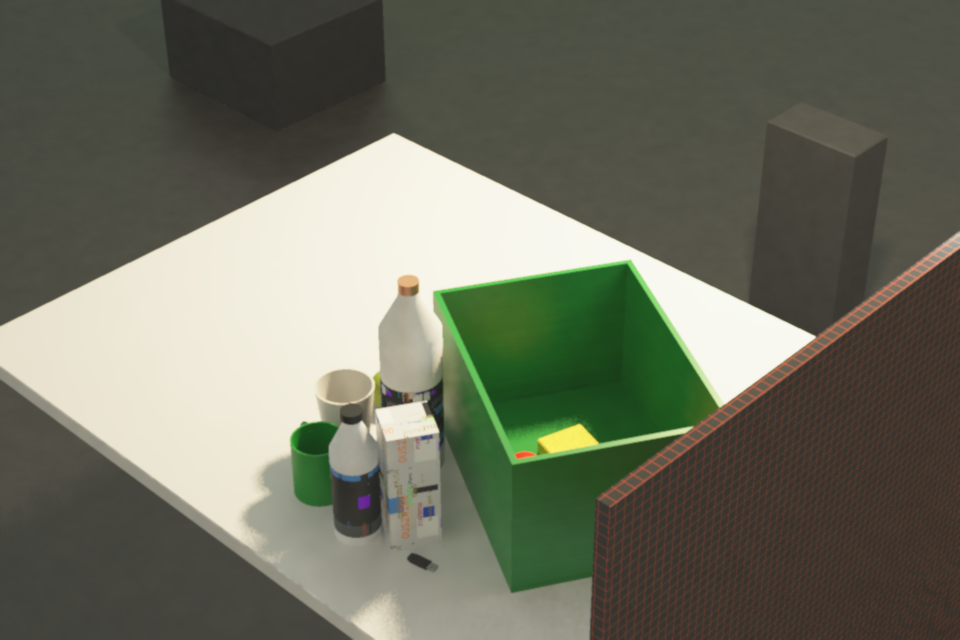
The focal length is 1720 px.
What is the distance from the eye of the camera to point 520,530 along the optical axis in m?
2.205

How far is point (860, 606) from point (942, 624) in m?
0.362

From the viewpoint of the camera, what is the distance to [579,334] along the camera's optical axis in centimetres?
256.0

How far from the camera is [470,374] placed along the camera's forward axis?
2.292 metres

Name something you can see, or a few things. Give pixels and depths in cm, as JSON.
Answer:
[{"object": "box", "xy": [409, 475], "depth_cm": 226.0}, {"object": "bottle", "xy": [355, 480], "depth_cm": 227.3}]

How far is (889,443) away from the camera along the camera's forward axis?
2184mm

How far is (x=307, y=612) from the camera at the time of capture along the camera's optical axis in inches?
137.82

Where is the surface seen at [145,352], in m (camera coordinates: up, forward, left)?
(-0.051, 2.706, 0.526)

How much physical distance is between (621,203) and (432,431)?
265.0cm

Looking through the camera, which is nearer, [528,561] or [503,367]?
[528,561]

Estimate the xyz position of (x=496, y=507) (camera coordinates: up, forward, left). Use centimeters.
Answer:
(-24.7, 226.7, -2.2)

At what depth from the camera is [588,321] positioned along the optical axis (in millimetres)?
2551

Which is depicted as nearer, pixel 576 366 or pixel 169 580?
pixel 576 366

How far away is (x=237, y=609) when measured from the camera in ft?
11.511

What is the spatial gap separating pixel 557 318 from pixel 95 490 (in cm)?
164.9

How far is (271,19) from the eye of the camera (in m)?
5.119

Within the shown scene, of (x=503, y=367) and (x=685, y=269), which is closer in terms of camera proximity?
(x=503, y=367)

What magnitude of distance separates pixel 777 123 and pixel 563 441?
1.822 meters
